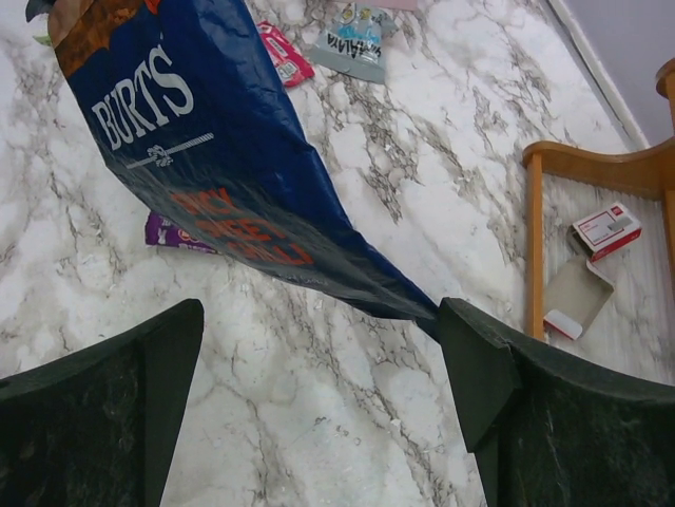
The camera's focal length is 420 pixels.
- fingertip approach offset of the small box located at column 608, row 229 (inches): 8
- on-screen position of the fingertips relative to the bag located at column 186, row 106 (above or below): below
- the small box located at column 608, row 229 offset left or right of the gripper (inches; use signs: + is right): 11
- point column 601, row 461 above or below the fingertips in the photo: below
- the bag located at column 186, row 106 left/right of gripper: left
